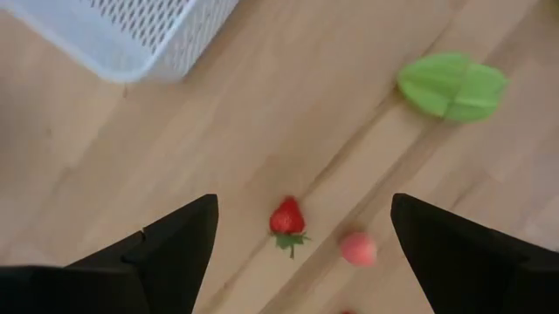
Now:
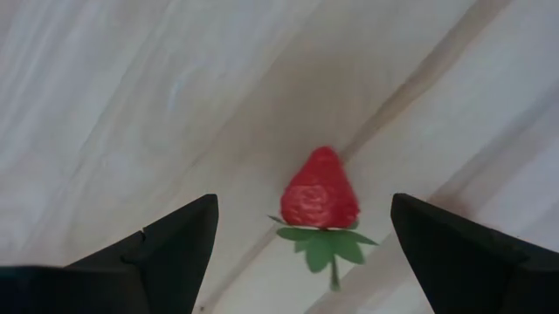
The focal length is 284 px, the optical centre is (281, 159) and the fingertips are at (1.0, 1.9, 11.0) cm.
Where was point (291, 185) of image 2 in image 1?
[274, 212]
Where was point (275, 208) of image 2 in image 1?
[266, 224]
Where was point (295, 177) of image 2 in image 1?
[276, 209]
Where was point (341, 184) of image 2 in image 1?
[297, 214]
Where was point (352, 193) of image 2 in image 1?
[302, 219]
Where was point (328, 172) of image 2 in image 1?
[291, 208]
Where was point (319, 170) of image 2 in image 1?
[287, 207]
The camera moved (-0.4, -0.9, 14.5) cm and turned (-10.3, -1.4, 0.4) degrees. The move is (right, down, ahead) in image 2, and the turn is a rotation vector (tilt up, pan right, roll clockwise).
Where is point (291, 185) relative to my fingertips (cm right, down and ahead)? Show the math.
Match in image 1: (274, 212)
Lens distortion: small
Corrected for the turn = (274, 212) rotated by (10.3, 1.4, -0.4) degrees = (281, 160)
Disparity in y = 160 - 185 = -25 px
Pixels from centre = 160 - 159 = 1 px
Depth = (focal length · move down - pixels from centre · move ahead) / disparity = (284 · (-0.9) - 1 · 14.5) / (-25) = (-255.6 - 14.5) / (-25) = -270.1 / (-25) = 10.8 cm
Right of the camera = (x - centre x) · depth / focal length = (291 - 281) · 10.8 / 284 = 0.4 cm
Down from the camera = (y - centre y) · depth / focal length = (185 - 159) · 10.8 / 284 = 1.0 cm
From the fingertips = (right, down, depth) - fingertips = (0.4, 1.0, 10.8) - (1.0, 1.9, 11.0) = (-0.6, -0.9, -0.2) cm
Is that point where the fingertips would close? yes
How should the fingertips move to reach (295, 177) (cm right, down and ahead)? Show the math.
Match in image 1: (276, 209)
Lens distortion: small
Corrected for the turn = (276, 209) rotated by (10.3, 1.4, -0.4) degrees = (283, 157)
Disparity in y = 157 - 177 = -20 px
Pixels from centre = 157 - 159 = -2 px
Depth = (focal length · move down - pixels from centre · move ahead) / disparity = (284 · (-0.9) - (-2) · 14.5) / (-20) = (-255.6 - (-29)) / (-20) = -226.6 / (-20) = 11.3 cm
Right of the camera = (x - centre x) · depth / focal length = (295 - 281) · 11.3 / 284 = 0.6 cm
Down from the camera = (y - centre y) · depth / focal length = (177 - 159) · 11.3 / 284 = 0.7 cm
From the fingertips = (right, down, depth) - fingertips = (0.6, 0.7, 11.3) - (1.0, 1.9, 11.0) = (-0.4, -1.2, 0.3) cm
Is that point where the fingertips would close? maybe
